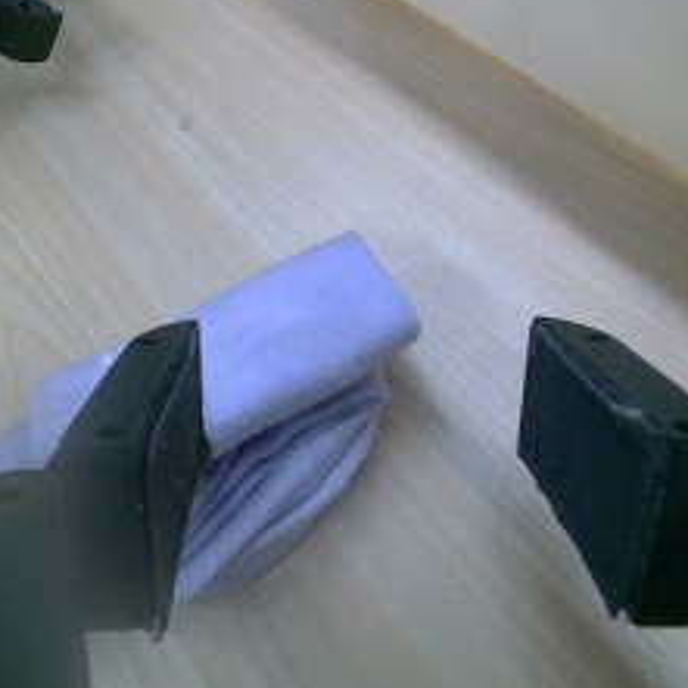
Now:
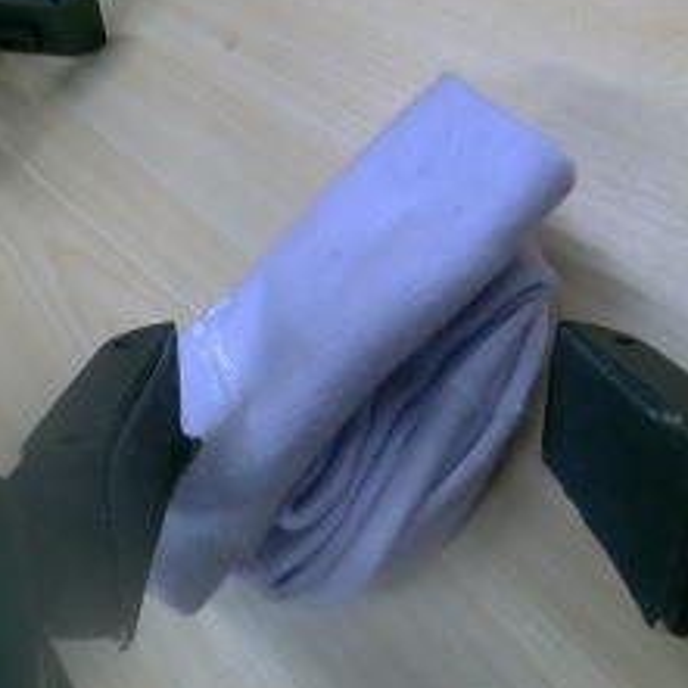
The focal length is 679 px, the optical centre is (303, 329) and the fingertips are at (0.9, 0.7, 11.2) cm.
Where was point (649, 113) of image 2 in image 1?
[480, 297]
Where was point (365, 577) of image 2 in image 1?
[196, 588]
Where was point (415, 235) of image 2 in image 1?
[303, 339]
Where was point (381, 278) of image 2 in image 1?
[272, 363]
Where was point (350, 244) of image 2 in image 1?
[254, 331]
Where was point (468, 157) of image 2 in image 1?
[354, 297]
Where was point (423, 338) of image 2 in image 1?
[289, 414]
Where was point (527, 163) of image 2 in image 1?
[391, 316]
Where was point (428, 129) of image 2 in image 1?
[331, 266]
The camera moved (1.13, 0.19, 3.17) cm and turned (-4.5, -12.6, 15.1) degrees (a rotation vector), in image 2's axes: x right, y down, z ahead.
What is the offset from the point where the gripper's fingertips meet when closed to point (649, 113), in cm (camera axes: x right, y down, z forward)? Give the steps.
Same point in image 1: (480, 297)
Lens distortion: small
Without the rotation = (480, 297) rotated by (4.5, 12.6, -15.1) degrees = (629, 168)
Disparity in y = 168 − 113 = 55 px
Pixels from centre = 168 − 329 = -161 px
Depth = (focal length × move down − pixels from centre × move ahead) / disparity = (679 × 0.19 − (-161) × 3.17) / 55 = (129.01 − (-510.37)) / 55 = 639.38 / 55 = 11.6 cm
Right of the camera = (x − centre x) × depth / focal length = (649 − 303) × 11.6 / 679 = 5.9 cm
Down from the camera = (y − centre y) × depth / focal length = (113 − 329) × 11.6 / 679 = -3.7 cm
From the fingertips = (right, down, depth) − fingertips = (5.9, -3.7, 11.6) − (0.9, 0.7, 11.2) = (5.0, -4.4, 0.4) cm
Is that point where the fingertips would close? no
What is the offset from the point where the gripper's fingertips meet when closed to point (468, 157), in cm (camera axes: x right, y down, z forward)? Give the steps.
Same point in image 1: (354, 297)
Lens distortion: small
Without the rotation = (354, 297) rotated by (4.5, 12.6, -15.1) degrees = (490, 208)
Disparity in y = 208 − 157 = 51 px
Pixels from centre = 208 − 329 = -121 px
Depth = (focal length × move down − pixels from centre × move ahead) / disparity = (679 × 0.19 − (-121) × 3.17) / 51 = (129.01 − (-383.57)) / 51 = 512.58 / 51 = 10.1 cm
Right of the camera = (x − centre x) × depth / focal length = (468 − 303) × 10.1 / 679 = 2.5 cm
Down from the camera = (y − centre y) × depth / focal length = (157 − 329) × 10.1 / 679 = -2.6 cm
From the fingertips = (right, down, depth) − fingertips = (2.5, -2.6, 10.1) − (0.9, 0.7, 11.2) = (1.6, -3.3, -1.1) cm
Is that point where the fingertips would close? no
